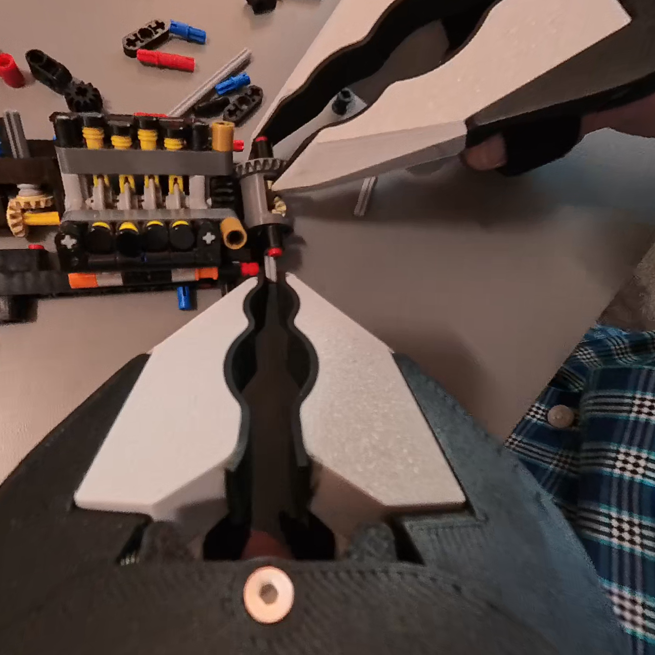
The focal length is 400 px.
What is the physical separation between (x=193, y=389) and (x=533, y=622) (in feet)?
0.212

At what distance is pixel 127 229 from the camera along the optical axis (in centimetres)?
11.2

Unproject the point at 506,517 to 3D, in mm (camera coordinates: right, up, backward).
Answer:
(26, -29, -67)

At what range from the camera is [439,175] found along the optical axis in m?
0.199

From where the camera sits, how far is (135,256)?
0.384ft

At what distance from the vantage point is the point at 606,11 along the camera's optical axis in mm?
108

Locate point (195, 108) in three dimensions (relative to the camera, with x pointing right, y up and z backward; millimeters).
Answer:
(-55, 90, -156)

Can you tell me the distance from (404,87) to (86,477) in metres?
0.129

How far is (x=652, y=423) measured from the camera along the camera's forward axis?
0.149 m

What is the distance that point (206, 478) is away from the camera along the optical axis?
0.065 m

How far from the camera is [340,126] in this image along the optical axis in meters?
0.126

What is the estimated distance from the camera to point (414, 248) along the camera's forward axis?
185 mm

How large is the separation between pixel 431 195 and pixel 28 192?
0.165 metres

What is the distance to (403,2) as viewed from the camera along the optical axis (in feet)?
0.406

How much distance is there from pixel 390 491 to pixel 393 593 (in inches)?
0.68

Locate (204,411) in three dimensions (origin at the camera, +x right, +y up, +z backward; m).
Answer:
(-0.025, -0.017, -0.077)

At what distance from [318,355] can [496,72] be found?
91 millimetres
